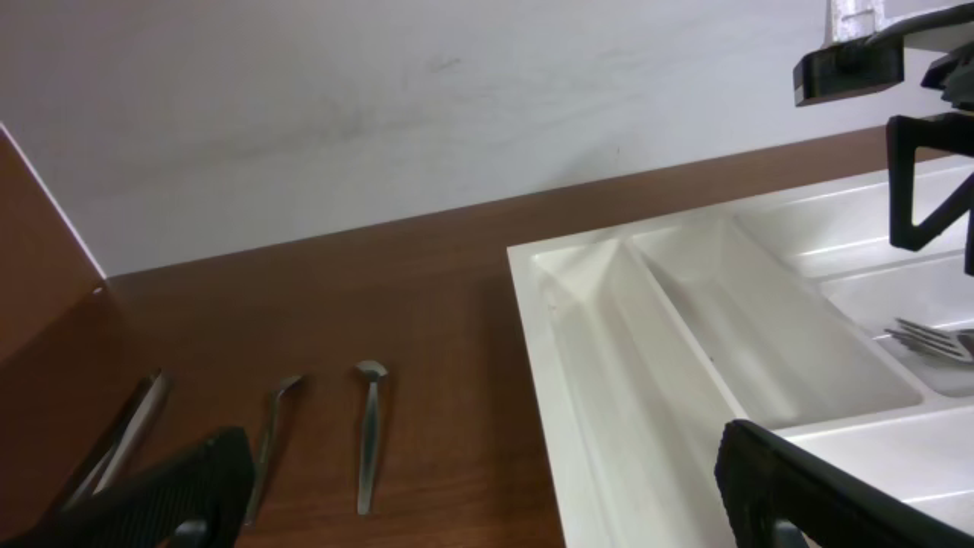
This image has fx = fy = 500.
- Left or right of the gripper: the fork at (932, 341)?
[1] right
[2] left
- 1
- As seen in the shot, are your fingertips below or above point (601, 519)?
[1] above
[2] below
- 1
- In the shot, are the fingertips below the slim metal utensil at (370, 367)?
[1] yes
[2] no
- 1
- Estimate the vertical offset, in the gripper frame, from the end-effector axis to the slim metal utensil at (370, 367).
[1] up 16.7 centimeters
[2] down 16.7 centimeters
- 2
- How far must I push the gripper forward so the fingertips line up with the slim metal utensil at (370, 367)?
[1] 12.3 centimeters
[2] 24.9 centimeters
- 2
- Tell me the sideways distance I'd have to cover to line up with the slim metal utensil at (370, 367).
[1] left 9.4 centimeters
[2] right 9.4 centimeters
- 1
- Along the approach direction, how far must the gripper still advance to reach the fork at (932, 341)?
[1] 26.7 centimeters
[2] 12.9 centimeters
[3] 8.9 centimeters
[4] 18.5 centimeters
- 4
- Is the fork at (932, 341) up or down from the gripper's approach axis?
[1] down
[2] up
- 1
